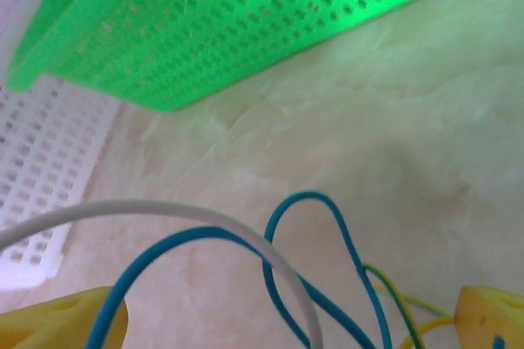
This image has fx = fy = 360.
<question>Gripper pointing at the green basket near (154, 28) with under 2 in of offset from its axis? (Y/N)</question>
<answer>N</answer>
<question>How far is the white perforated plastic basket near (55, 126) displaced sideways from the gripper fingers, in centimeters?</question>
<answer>Left by 19 cm</answer>
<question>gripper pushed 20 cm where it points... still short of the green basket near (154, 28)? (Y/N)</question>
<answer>N</answer>
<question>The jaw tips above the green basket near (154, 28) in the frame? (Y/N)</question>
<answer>N</answer>
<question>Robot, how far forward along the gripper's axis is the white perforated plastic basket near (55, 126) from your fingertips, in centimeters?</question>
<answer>20 cm</answer>
